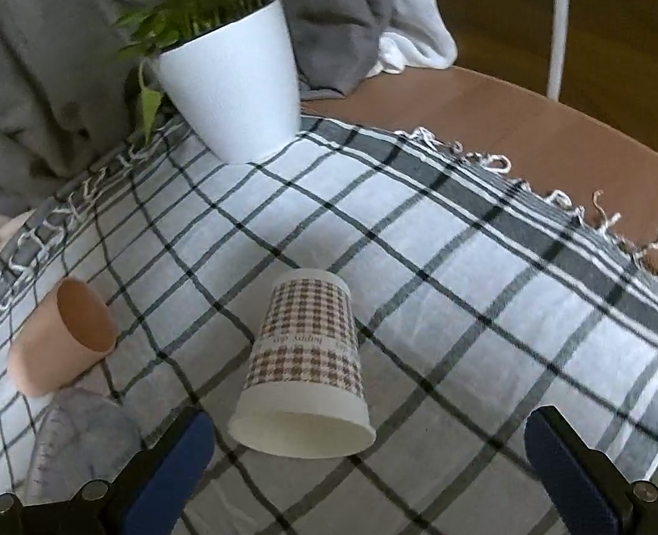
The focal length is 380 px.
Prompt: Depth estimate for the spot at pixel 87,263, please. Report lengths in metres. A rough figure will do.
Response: ~0.37 m

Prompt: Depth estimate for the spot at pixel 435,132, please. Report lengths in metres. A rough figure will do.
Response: ~0.35 m

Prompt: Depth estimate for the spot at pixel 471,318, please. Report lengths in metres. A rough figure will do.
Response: ~0.22 m

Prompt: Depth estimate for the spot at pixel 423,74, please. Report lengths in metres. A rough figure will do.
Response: ~0.44 m

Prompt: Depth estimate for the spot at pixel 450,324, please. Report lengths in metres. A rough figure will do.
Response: ~0.23 m

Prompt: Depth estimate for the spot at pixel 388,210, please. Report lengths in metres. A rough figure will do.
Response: ~0.30 m

